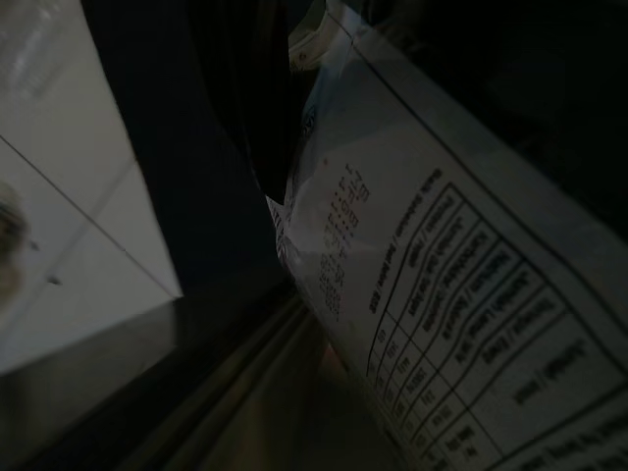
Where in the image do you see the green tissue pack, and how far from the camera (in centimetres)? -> Not in view
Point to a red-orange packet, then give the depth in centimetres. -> Not in frame
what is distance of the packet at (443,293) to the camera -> 8.8 centimeters
